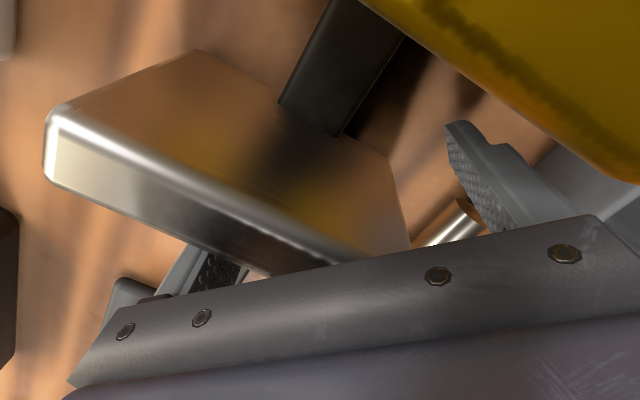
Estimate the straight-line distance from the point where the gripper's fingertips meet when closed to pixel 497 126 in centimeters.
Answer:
7.8

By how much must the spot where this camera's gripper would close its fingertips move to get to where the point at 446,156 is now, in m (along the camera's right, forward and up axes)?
(0.054, 0.011, 0.009)

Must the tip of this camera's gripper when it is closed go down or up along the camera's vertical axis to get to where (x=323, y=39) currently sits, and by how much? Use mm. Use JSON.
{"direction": "up", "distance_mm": 48}

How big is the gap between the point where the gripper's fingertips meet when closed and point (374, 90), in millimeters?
41

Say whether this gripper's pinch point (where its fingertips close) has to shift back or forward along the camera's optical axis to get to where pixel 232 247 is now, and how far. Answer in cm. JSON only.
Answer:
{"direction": "back", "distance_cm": 6.6}

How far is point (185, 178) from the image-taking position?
0.08 m

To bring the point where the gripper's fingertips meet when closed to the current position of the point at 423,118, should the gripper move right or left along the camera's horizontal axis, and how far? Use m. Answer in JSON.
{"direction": "right", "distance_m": 0.039}

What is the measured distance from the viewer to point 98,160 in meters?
0.08

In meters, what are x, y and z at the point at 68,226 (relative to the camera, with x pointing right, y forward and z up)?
(-0.165, 0.211, -0.017)

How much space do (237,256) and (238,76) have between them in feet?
0.28

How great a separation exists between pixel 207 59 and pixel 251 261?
0.304ft

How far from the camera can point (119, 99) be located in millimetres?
85

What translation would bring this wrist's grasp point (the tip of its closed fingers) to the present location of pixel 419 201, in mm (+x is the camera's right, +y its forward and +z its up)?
(45, 28, -14)

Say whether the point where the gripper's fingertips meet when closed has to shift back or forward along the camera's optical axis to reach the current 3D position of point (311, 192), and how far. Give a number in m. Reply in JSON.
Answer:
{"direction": "back", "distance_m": 0.054}

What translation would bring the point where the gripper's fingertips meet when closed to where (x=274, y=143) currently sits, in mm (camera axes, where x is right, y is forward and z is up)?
(-27, -43, 6)

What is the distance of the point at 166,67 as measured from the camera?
0.364ft

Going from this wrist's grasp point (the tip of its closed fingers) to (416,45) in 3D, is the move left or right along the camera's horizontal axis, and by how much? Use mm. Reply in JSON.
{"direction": "right", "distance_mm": 30}

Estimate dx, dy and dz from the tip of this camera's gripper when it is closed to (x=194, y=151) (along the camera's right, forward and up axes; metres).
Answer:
(-0.045, -0.070, -0.001)

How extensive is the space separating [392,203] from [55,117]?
105 mm

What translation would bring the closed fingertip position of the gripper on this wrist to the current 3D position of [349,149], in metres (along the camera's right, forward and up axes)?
(0.002, -0.010, 0.009)
